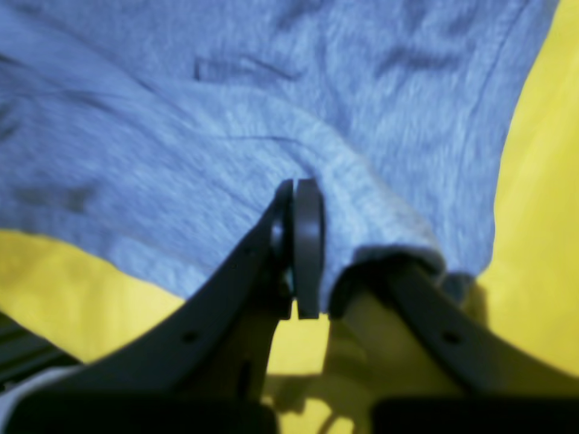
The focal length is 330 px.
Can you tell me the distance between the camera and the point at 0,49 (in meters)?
0.211

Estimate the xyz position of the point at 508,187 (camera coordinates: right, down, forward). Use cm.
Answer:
(11.4, -1.5, 16.2)

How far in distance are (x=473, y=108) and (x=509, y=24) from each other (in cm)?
4.6

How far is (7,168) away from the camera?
0.198 m

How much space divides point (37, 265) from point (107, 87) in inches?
4.89

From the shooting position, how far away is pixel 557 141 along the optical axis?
0.515 ft

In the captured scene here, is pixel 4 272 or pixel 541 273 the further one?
pixel 4 272

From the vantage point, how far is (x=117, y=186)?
0.187 m

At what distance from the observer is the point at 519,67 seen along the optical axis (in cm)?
16.0

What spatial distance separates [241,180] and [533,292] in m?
0.160

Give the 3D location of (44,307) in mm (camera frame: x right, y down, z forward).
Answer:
(-156, 58, 224)

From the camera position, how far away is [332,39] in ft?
0.590

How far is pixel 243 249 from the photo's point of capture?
0.088 metres

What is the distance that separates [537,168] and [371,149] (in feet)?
0.280

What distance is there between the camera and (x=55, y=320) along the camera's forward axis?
22.2 centimetres

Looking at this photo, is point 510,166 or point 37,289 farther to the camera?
point 37,289

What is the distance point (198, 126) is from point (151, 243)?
6.8cm

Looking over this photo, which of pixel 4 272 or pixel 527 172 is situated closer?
pixel 527 172

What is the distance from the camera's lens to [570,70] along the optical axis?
6.08 inches

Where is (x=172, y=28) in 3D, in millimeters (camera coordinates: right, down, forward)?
(-69, -112, 201)
